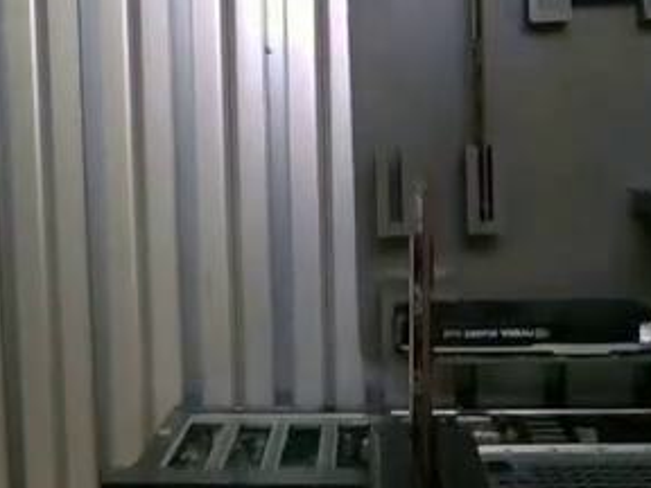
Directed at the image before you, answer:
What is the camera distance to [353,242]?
1.259ft

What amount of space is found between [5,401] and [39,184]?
97 mm

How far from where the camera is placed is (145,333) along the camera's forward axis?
392 millimetres

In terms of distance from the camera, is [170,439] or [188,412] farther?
[188,412]

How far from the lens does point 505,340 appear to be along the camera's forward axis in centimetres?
30.6

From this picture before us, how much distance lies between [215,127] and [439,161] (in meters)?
0.10

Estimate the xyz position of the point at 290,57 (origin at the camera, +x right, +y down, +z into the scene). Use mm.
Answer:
(-15, -79, 375)

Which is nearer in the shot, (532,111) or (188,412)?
(532,111)

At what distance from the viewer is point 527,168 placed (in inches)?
14.49

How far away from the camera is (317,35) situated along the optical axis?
373mm

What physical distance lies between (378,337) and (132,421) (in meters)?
0.12

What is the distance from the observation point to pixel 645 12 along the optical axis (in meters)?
0.35

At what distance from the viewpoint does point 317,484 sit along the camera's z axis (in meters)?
0.26

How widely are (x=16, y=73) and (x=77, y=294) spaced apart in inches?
3.86

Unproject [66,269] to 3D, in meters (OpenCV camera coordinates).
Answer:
(-0.112, 0.011, 0.390)

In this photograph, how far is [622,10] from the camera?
358 mm

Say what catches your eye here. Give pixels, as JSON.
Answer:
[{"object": "ram", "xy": [417, 301]}]
